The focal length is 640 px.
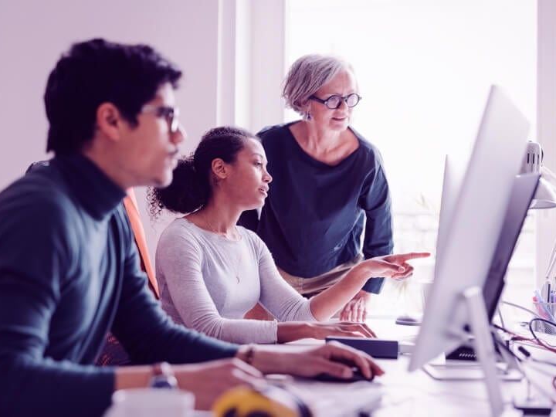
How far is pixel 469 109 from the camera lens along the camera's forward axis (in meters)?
3.12

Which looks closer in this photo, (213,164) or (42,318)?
(42,318)

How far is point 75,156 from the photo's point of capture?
43.1 inches

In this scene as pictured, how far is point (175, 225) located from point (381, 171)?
110 cm

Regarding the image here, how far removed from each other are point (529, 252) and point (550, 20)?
3.48 feet

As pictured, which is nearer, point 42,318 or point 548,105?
point 42,318

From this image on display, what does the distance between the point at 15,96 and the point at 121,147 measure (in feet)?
7.05

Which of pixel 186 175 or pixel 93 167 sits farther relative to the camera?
pixel 186 175

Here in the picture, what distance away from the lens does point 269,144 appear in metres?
2.60

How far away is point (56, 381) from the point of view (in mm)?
822

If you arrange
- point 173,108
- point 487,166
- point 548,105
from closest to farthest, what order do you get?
point 487,166
point 173,108
point 548,105

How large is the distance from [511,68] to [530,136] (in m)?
0.34

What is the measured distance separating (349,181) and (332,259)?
0.32 meters

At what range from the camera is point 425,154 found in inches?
123

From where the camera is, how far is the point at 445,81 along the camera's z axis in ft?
10.3

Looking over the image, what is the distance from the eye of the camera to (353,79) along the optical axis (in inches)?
100

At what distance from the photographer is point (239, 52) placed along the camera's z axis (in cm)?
296

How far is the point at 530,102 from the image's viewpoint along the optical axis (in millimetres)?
3022

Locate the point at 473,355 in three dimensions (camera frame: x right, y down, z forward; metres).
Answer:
(0.43, 0.33, 1.44)

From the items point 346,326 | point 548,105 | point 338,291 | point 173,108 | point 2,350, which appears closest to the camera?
point 2,350

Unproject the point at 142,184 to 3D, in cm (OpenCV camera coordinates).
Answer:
(-24, -4, 115)

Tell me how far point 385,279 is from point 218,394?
1.89 meters

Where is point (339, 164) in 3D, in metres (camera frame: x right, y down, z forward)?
(0.25, -0.18, 2.59)
